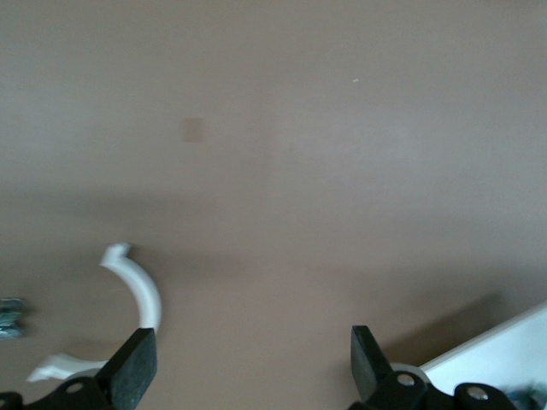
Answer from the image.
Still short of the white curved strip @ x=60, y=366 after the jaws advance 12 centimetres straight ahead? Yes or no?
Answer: Yes
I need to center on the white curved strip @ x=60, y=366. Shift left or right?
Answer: left
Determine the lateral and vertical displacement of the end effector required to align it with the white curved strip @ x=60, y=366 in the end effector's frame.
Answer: 26.2 centimetres to the left; 15.8 centimetres down
